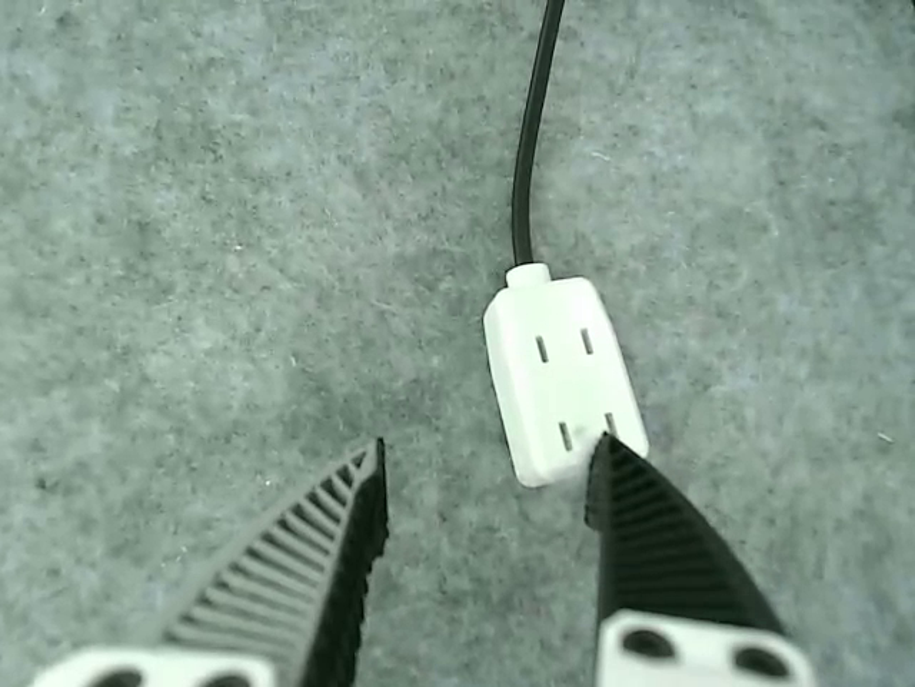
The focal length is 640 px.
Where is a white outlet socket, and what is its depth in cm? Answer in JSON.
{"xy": [562, 374], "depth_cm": 15.8}
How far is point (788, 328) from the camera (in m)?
0.19
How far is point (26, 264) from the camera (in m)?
0.16
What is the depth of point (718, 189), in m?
0.20
